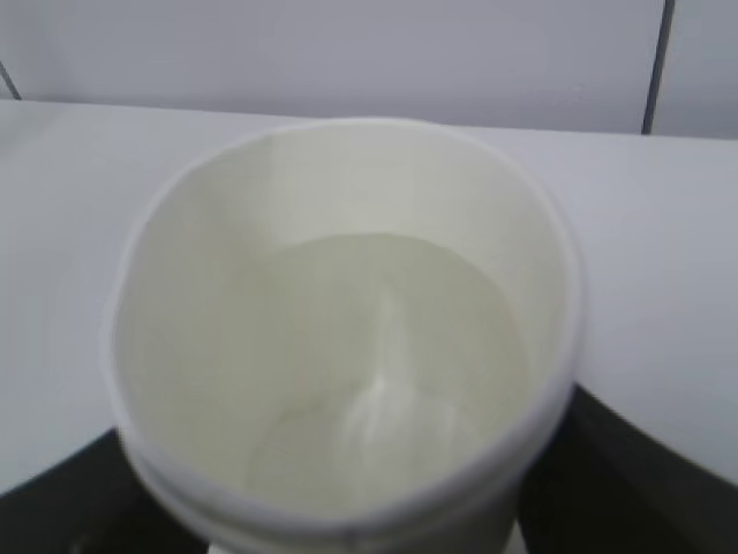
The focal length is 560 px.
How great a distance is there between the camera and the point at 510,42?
0.875 feet

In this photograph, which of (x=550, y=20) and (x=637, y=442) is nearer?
(x=637, y=442)

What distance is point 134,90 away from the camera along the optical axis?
0.37m

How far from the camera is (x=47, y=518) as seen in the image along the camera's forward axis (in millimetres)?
64

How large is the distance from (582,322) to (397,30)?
0.18m

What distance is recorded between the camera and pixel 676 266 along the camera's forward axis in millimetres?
195

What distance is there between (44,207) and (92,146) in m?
0.06

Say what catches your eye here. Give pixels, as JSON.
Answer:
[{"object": "cup", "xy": [347, 335]}]

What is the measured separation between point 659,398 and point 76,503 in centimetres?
14.8

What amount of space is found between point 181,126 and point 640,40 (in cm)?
24.4

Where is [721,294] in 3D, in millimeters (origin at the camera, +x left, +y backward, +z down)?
(-112, -183, 12)

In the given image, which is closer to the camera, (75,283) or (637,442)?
(637,442)

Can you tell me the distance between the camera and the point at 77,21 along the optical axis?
1.128 ft

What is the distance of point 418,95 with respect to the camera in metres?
0.30

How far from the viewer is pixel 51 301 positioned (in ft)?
0.76

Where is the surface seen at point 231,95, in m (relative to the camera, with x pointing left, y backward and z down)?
(0.085, -0.342, -0.097)

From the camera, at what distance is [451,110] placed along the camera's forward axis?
0.30 meters

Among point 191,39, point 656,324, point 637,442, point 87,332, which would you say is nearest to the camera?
point 637,442
